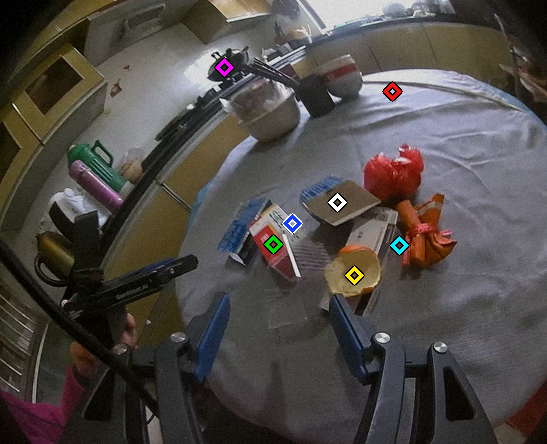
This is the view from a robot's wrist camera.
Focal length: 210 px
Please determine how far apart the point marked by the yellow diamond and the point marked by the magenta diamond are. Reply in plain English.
About 130.2 cm.
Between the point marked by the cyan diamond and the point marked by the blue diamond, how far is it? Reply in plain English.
Looks like 11.3 cm.
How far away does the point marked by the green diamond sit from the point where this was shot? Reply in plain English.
That's 21.6 cm.
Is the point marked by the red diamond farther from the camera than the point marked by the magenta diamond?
nope
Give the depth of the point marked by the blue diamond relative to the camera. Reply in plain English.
21.9 cm, roughly.
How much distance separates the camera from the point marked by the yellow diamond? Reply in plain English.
Close to 16.5 cm.
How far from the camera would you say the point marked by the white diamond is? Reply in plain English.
Looks like 19.6 cm.
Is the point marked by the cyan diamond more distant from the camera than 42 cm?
nope
